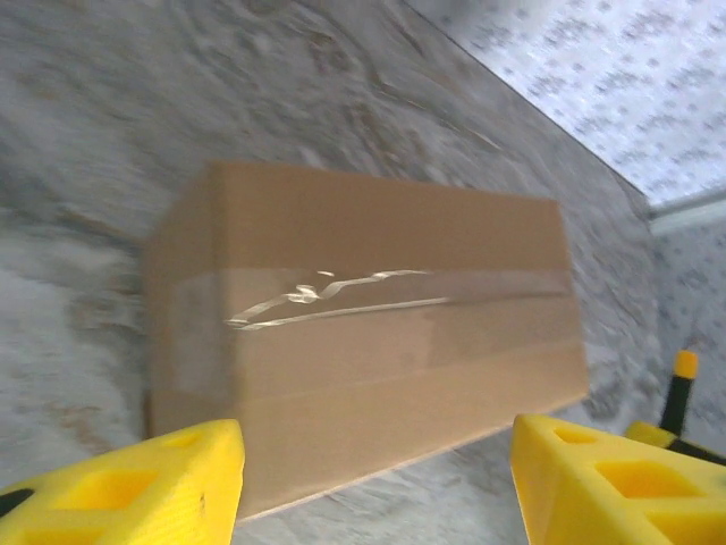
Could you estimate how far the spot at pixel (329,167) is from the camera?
It's about 40.5cm away.
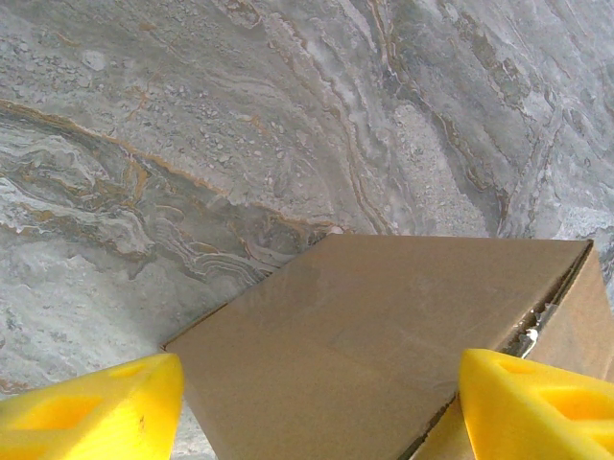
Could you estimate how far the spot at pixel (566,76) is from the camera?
It's about 42.8cm away.
